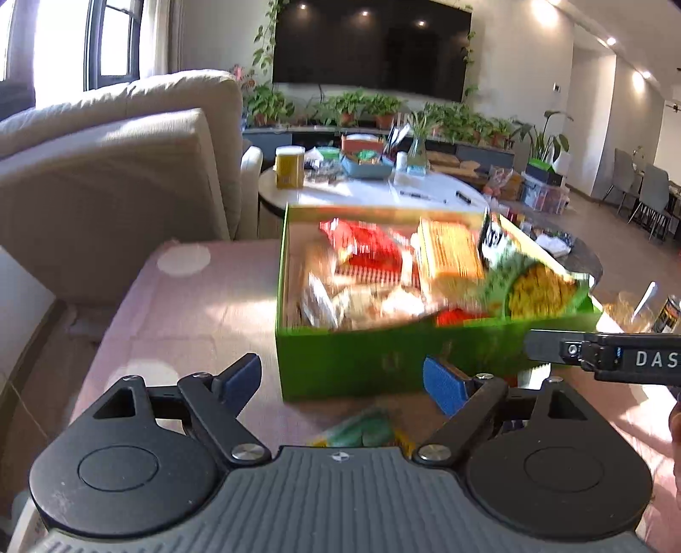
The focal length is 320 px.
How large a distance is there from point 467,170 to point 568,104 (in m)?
2.097

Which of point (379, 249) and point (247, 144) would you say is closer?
point (379, 249)

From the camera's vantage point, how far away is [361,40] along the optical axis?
191.9 centimetres

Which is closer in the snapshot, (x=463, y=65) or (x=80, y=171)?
(x=80, y=171)

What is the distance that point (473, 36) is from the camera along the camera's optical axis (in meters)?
1.976

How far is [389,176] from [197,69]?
75.31 inches

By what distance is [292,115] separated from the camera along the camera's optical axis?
7.036 feet

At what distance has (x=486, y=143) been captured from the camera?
241.1 centimetres

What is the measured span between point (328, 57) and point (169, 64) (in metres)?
1.188

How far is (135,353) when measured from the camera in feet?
0.765

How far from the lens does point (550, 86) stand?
7.504 ft

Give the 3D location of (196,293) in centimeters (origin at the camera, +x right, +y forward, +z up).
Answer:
(-15.0, 31.2, -0.9)

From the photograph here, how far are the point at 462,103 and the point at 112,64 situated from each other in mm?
2744

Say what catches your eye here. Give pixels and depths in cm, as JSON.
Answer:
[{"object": "green box", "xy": [383, 361], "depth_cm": 20.1}, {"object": "pink bench", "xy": [191, 306], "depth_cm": 29.5}]

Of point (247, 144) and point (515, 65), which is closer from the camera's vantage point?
point (247, 144)

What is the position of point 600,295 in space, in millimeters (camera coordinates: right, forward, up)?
(1539, 1424, -64)

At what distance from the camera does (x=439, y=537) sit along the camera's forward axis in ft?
0.120

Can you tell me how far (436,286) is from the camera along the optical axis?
22.6 cm
